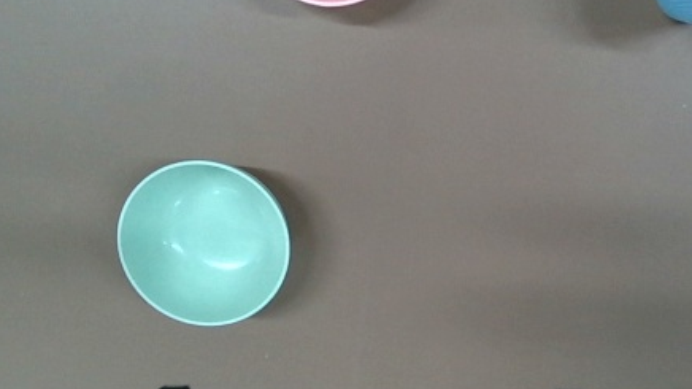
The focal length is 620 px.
(1) To pick up the green bowl @ (x=203, y=243), how wide is it across?
Solution: It's about 133mm across.
(2) From the camera, how far is the green bowl @ (x=203, y=243)?
Solution: It's roughly 528mm from the lens.
